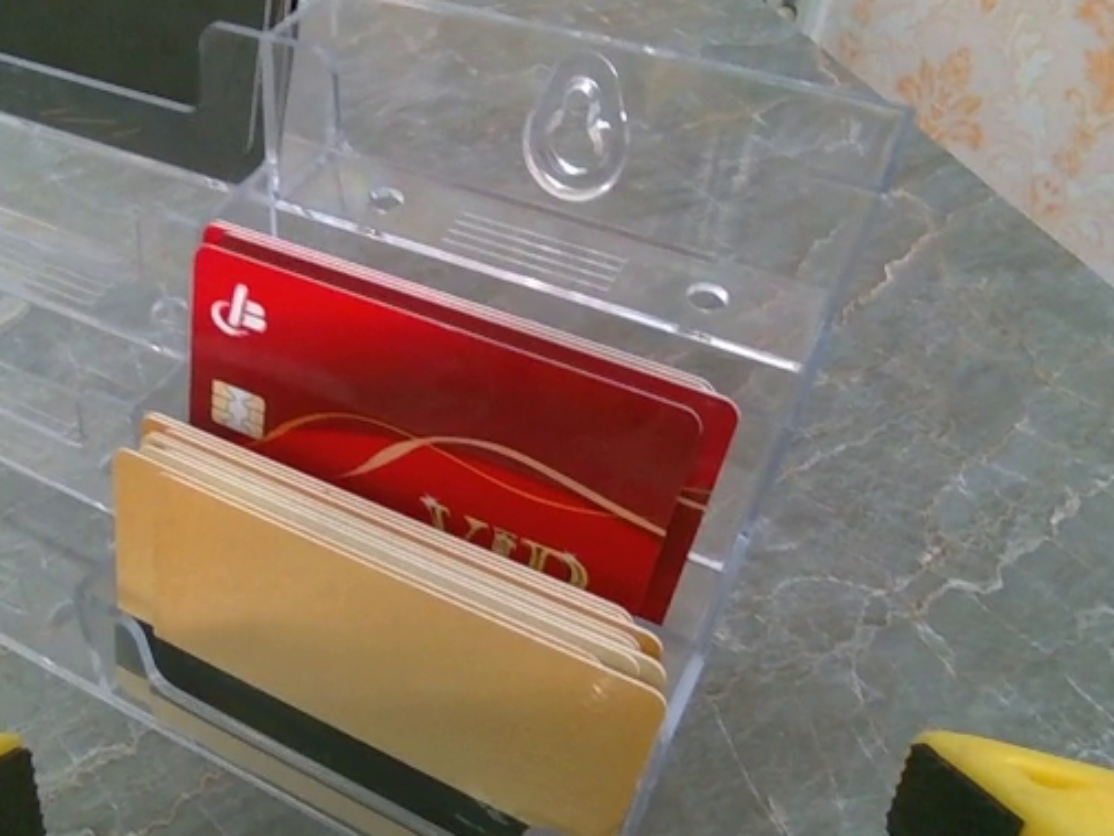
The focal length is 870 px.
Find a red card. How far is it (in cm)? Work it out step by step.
Position in the image: (490, 440)
Endpoints: (195, 319), (699, 513)
Apparent size = sqrt((699 - 195)^2 + (513 - 319)^2) = 540 px
Real size: about 8.7 cm
Distance = focal length * real size / apparent size = 870 * 8.7 / 540 = 14.0 cm
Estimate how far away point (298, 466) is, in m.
0.147
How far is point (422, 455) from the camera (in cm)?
13.5
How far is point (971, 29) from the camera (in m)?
0.357
